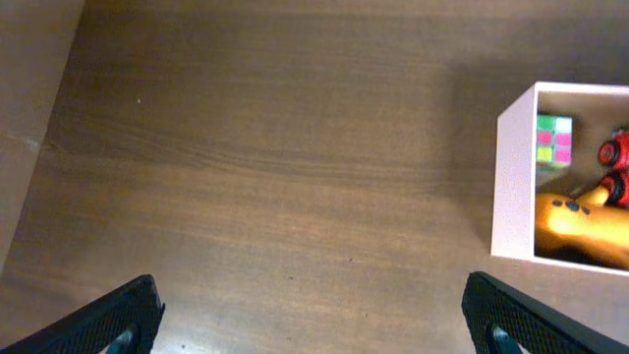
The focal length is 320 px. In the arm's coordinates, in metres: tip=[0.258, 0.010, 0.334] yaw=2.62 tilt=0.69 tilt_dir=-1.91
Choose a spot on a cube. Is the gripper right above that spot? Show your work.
Cube: pixel (553, 140)
Where the gripper would land: (353, 259)
Error right in the picture ≈ 0.235 m
Error up in the picture ≈ 0.137 m
Picture right, in the arm's axes = (cos(yaw), sin(yaw)) = (cos(2.62), sin(2.62)) = (-0.867, 0.498)
Picture up, in the arm's axes = (-sin(yaw), cos(yaw)) = (-0.498, -0.867)
Move = error right * picture right + error up * picture up = 0.235 * (-0.867, 0.498) + 0.137 * (-0.498, -0.867) = (-0.272, -0.002) m
Goal = tip + move = (0.258, 0.010) + (-0.272, -0.002) = (-0.014, 0.008) m
Length of the move = sqrt((-0.272)^2 + (-0.002)^2) = 0.272 m
Lined up (within 0.02 m)? 0.272 >= 0.02, so no
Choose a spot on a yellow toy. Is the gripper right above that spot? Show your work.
Yellow toy: pixel (580, 226)
Where the gripper would land: (353, 259)
Error right in the picture ≈ 0.242 m
Error up in the picture ≈ 0.038 m
Picture right, in the arm's axes = (cos(yaw), sin(yaw)) = (cos(2.62), sin(2.62)) = (-0.867, 0.498)
Picture up, in the arm's axes = (-sin(yaw), cos(yaw)) = (-0.498, -0.867)
Move = error right * picture right + error up * picture up = 0.242 * (-0.867, 0.498) + 0.038 * (-0.498, -0.867) = (-0.229, 0.088) m
Goal = tip + move = (0.258, 0.010) + (-0.229, 0.088) = (0.029, 0.098) m
Length of the move = sqrt((-0.229)^2 + 0.088^2) = 0.245 m
Lined up (within 0.02 m)? 0.245 >= 0.02, so no
